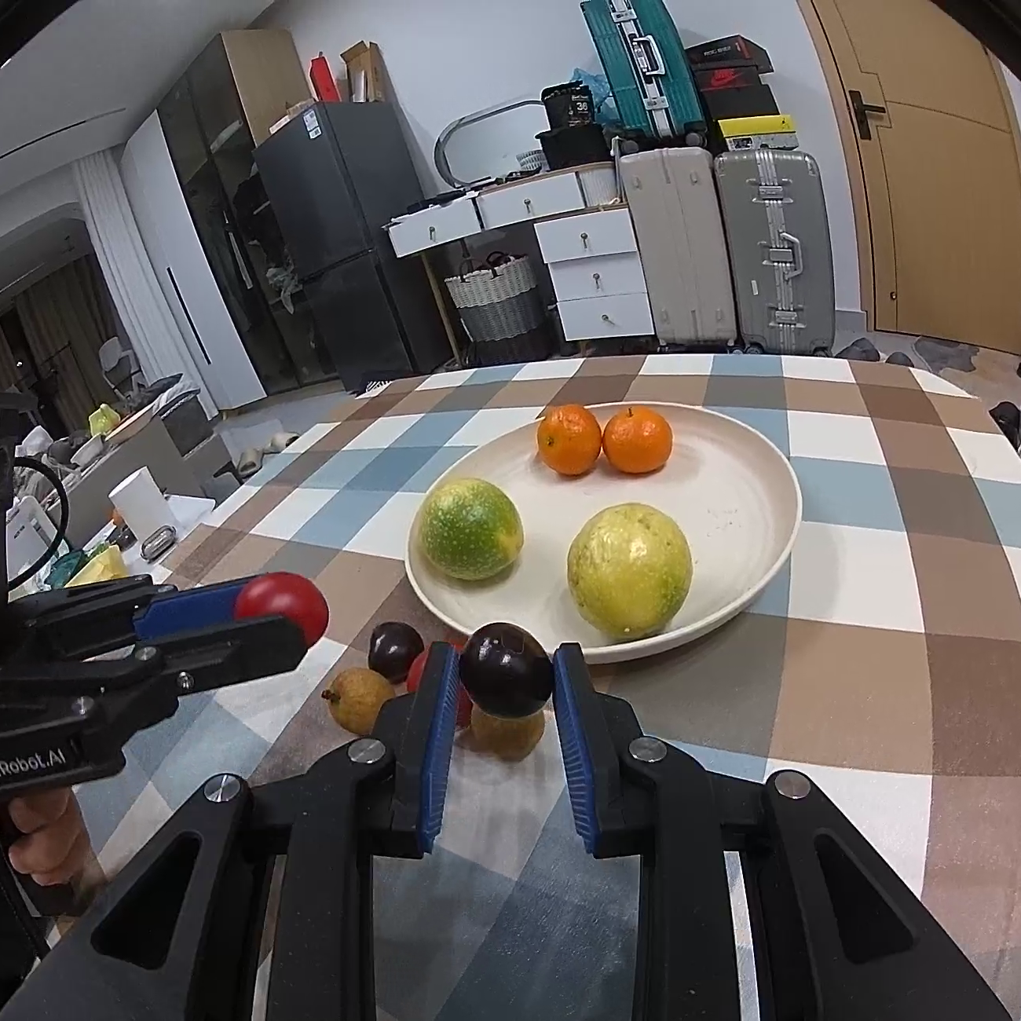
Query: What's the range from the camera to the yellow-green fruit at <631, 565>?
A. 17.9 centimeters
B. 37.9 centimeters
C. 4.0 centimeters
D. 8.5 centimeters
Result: A
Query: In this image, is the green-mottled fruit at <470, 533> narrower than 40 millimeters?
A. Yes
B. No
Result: B
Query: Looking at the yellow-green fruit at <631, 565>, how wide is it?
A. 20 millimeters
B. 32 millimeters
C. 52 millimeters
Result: C
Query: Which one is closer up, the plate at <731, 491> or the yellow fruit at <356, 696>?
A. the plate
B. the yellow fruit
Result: B
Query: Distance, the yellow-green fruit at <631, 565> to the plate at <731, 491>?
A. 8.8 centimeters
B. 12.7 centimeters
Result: B
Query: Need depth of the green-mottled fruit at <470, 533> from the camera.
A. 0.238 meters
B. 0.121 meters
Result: A
